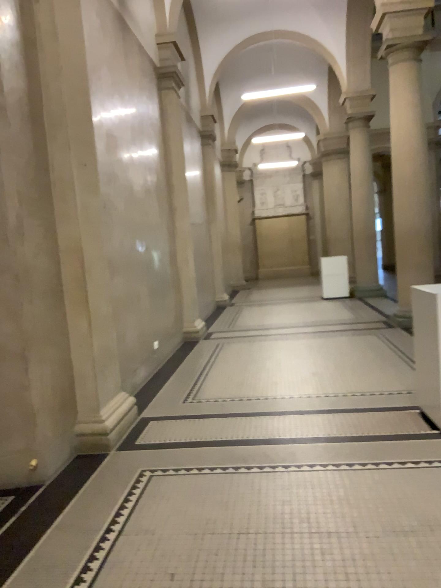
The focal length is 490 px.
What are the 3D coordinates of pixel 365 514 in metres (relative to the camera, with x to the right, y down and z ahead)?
(0.74, 1.14, 2.53)

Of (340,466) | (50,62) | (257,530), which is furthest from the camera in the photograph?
(50,62)

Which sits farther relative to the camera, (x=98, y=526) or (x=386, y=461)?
(x=386, y=461)

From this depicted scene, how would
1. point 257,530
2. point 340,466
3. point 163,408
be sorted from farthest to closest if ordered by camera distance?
1. point 163,408
2. point 340,466
3. point 257,530

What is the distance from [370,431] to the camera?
358 cm

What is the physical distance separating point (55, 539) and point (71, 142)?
271cm

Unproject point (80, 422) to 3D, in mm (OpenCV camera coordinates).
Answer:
(-1055, 975, 3701)

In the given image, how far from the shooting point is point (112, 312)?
169 inches

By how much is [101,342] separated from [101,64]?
256 centimetres

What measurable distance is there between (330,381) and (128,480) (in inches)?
93.3

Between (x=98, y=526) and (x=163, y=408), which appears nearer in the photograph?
(x=98, y=526)

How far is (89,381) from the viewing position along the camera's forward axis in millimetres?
3740

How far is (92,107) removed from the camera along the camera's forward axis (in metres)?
4.07

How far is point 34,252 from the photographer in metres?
3.28

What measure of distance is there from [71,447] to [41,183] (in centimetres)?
191

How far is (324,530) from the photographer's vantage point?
2.42 m

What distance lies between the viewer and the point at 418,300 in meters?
3.81

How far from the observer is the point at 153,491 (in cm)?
297

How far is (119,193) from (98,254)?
118 centimetres

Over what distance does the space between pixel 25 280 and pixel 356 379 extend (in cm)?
318

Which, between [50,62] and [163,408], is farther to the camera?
[163,408]

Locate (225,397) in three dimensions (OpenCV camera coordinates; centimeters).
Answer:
(3, 99, 465)

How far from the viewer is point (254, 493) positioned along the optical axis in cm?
283
